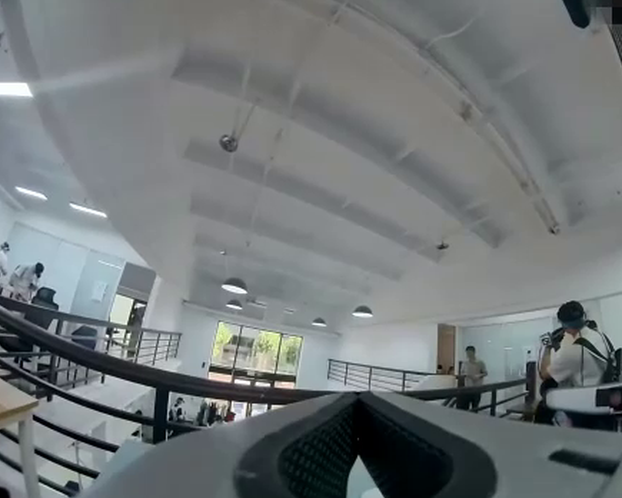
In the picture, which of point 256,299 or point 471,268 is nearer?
point 471,268

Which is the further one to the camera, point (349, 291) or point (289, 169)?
point (349, 291)

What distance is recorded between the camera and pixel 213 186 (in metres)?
4.157

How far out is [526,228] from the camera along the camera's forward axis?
2.906m

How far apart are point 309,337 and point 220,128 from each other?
6541 millimetres

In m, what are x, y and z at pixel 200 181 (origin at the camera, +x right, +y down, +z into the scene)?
(-2.094, -1.317, 4.059)

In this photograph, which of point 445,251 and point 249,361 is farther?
point 249,361

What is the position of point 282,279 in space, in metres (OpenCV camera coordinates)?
(-0.943, 0.984, 7.092)

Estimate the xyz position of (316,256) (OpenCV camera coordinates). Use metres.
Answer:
(0.145, 0.202, 5.747)

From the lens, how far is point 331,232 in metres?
4.863

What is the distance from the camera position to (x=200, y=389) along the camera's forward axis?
78.5cm

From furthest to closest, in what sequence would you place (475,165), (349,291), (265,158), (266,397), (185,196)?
(349,291) → (185,196) → (265,158) → (475,165) → (266,397)

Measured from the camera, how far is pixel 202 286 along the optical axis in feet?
22.743

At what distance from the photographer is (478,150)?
2.202 m

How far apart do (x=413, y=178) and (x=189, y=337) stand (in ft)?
25.116

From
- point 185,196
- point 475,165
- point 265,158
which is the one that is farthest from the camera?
point 185,196

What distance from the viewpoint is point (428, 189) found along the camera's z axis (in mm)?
2917

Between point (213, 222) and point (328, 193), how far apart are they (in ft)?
9.440

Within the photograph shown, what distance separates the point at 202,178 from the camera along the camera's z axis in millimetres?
3983

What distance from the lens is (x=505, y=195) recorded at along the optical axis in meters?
2.556

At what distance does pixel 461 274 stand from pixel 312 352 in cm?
550.6

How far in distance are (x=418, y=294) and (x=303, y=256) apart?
126.53 inches

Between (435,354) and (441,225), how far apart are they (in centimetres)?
309.1
